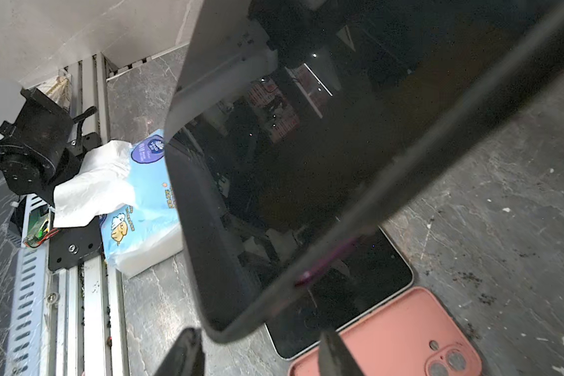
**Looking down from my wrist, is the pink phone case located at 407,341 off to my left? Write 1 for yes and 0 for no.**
0

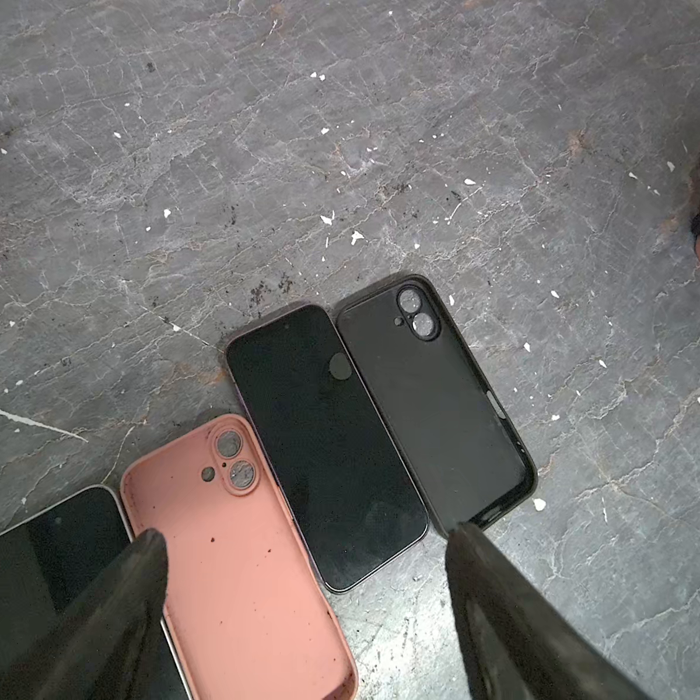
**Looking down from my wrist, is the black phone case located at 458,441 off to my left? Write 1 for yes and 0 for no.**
0

